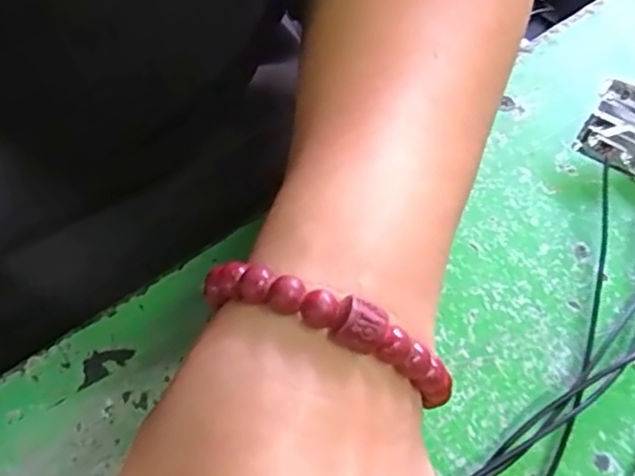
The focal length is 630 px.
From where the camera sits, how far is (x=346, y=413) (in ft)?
0.434

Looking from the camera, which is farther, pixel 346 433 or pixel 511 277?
pixel 511 277

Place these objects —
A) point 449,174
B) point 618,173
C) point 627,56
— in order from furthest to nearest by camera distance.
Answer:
point 627,56 → point 618,173 → point 449,174

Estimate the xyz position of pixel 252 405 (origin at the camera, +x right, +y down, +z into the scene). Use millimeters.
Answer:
(-13, 33, 127)

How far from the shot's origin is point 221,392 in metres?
0.129

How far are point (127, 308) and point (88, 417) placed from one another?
39 millimetres

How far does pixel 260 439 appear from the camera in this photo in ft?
0.407

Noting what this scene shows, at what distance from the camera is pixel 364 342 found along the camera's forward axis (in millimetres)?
130

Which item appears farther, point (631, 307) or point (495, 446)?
point (631, 307)

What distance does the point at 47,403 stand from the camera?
0.681 ft

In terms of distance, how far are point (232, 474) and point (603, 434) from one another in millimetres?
139

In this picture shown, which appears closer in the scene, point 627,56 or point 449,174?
point 449,174

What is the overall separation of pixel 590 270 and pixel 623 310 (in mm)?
18

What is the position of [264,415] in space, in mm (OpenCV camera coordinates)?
(-10, 35, 126)

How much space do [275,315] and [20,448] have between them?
116 millimetres

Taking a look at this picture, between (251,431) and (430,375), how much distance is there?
4.4 centimetres

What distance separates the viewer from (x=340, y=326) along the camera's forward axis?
13.1 centimetres

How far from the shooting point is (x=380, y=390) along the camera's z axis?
0.137 m

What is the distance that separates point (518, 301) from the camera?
232 mm

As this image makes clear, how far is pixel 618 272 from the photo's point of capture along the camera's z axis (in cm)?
23.8

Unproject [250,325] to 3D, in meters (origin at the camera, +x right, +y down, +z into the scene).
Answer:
(-0.014, 0.018, 0.135)

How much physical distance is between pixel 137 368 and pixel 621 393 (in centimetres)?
16.2

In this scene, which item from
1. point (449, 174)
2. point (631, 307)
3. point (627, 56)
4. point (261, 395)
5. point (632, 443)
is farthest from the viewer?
point (627, 56)
